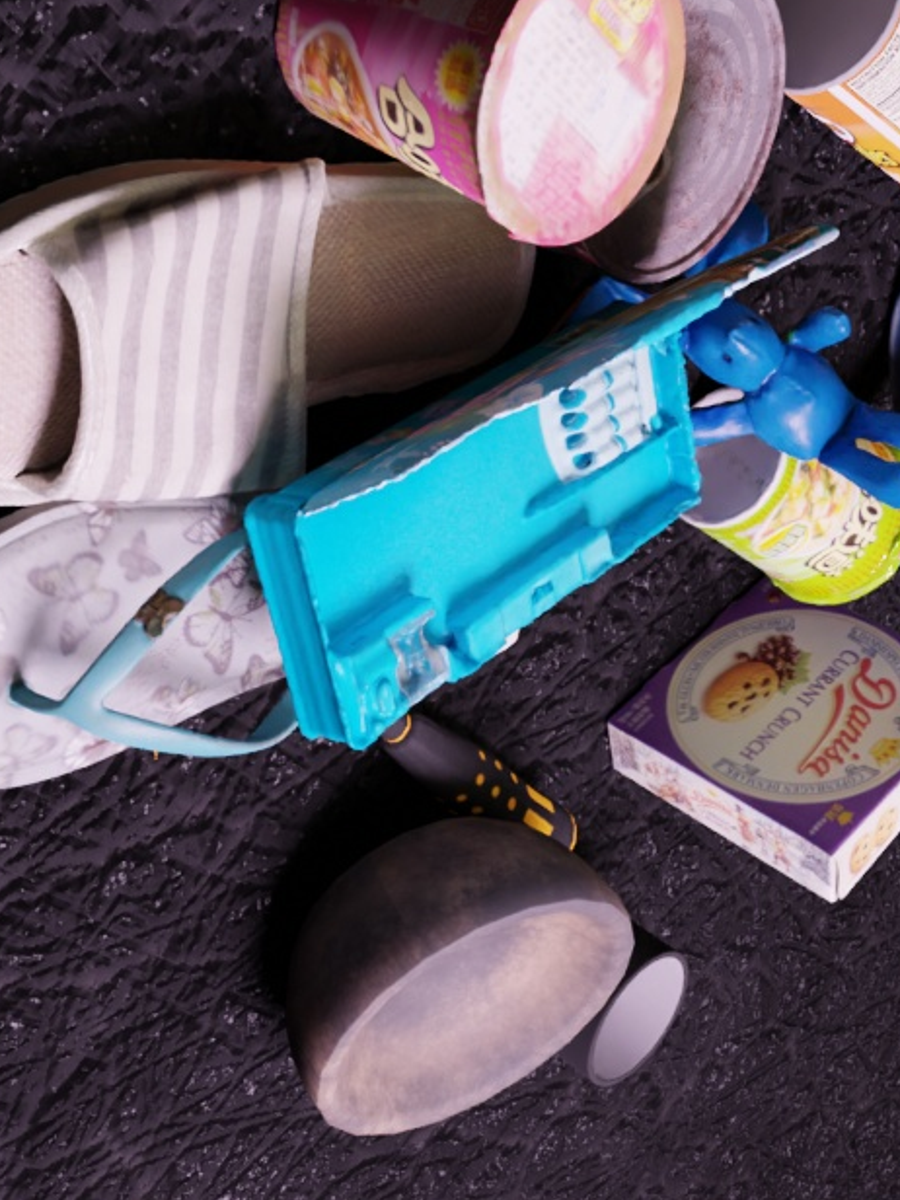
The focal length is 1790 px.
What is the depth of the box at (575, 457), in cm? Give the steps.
Edges: (250, 554), (836, 229)
Actual size ~ 24.4 cm
Apparent size = sqrt((836 - 250)**2 + (554 - 229)**2) = 670 px
Depth = focal length * actual size / apparent size = 1790 * 24.4 / 670 = 65.2 cm
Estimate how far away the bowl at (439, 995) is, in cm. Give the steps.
Edges: (288, 974), (626, 971)
Actual size ~ 15.3 cm
Apparent size = sqrt((626 - 288)**2 + (974 - 971)**2) = 338 px
Depth = focal length * actual size / apparent size = 1790 * 15.3 / 338 = 81.0 cm
